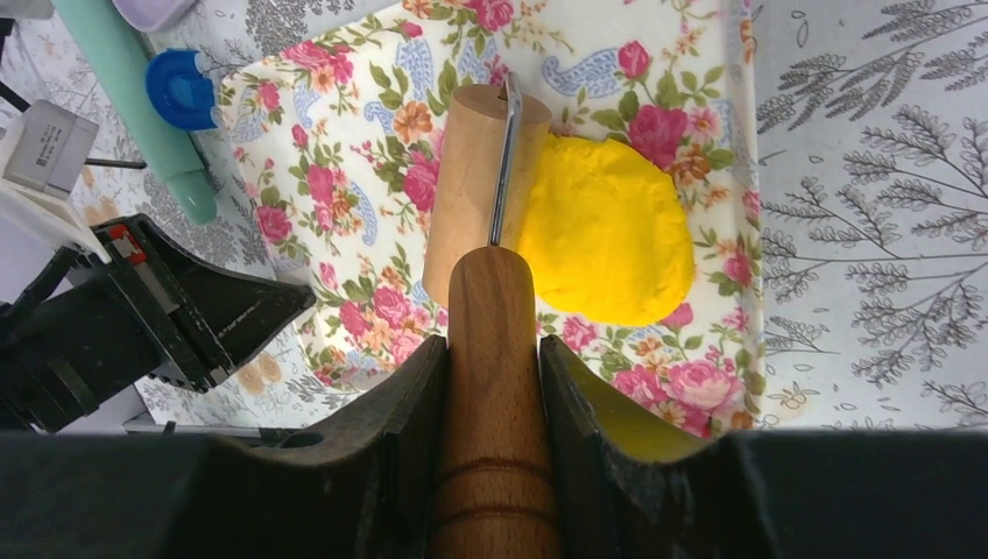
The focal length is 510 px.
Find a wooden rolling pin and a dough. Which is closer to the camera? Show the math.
Wooden rolling pin: at (495, 515), depth ≈ 9.3 cm
Dough: at (605, 243), depth ≈ 20.5 cm
Compare the depths: 9.3 < 20.5
Closer: wooden rolling pin
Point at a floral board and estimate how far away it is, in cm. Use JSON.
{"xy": [334, 107], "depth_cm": 28.1}
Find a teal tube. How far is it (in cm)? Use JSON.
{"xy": [107, 40], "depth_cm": 32.7}
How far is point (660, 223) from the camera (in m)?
0.195
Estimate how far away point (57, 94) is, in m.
0.433
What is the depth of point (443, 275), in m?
0.221
